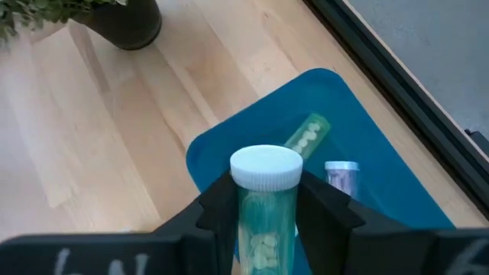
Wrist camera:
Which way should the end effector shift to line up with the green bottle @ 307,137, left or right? It's right for the green bottle @ 307,137.
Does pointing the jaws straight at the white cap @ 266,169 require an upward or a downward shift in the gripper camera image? Direction: up.
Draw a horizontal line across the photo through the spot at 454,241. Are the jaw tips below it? No.
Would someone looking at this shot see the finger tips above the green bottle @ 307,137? No.
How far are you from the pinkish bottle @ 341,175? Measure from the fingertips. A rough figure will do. I'd put it at 4 inches.
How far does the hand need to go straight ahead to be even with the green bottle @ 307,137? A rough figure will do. Something like 4 inches.
